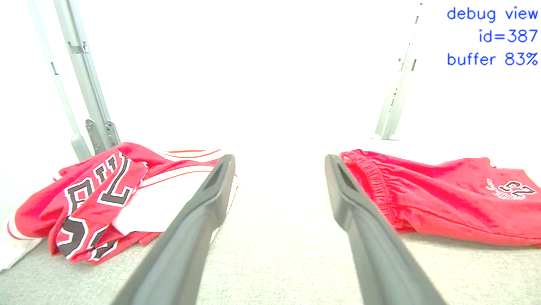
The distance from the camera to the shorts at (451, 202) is 0.241 m.
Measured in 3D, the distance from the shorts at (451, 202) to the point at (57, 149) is 0.917 m.
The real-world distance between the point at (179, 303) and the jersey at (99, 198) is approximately 0.211 m.
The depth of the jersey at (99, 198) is 0.213 m.
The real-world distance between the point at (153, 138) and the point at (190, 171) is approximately 0.252 m.
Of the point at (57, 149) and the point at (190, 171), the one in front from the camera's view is the point at (190, 171).
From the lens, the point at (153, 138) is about 0.480 m away.
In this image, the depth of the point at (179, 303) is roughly 0.057 m.
